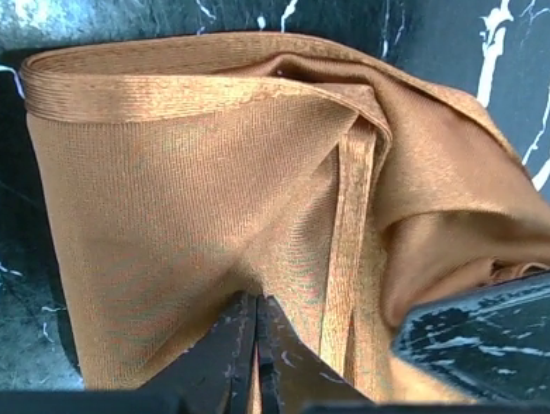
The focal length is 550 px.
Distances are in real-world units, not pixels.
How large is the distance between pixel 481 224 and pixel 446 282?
0.02 meters

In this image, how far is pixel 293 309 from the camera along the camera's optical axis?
14.6 centimetres

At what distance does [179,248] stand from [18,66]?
0.05 m

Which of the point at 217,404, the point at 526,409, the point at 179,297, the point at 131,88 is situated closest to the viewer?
the point at 526,409

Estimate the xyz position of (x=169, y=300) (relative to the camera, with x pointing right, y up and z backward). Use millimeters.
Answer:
(-24, -22, -126)

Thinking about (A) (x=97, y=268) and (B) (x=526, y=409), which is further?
(A) (x=97, y=268)

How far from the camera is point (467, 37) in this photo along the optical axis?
0.16 m

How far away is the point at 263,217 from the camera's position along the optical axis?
0.13m

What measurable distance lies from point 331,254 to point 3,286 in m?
0.08

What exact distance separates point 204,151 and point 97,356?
55 mm

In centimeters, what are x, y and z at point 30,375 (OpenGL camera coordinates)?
(-5.9, -4.1, -12.9)

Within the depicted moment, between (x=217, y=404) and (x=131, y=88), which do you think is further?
(x=131, y=88)

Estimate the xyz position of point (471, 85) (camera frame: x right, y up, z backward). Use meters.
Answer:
(0.060, 0.037, -0.170)

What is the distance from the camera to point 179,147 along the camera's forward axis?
114mm

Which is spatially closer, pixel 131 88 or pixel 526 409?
pixel 526 409

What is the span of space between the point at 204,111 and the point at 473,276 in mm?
75

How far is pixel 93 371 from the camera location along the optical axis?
0.13m

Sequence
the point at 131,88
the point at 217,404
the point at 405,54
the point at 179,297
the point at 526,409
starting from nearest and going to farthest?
the point at 526,409
the point at 217,404
the point at 131,88
the point at 179,297
the point at 405,54

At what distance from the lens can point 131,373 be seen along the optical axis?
12.9 centimetres

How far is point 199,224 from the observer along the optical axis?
12.1 cm

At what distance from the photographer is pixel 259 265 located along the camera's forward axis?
0.443ft

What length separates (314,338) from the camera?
15.2 cm

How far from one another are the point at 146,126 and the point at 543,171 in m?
0.16
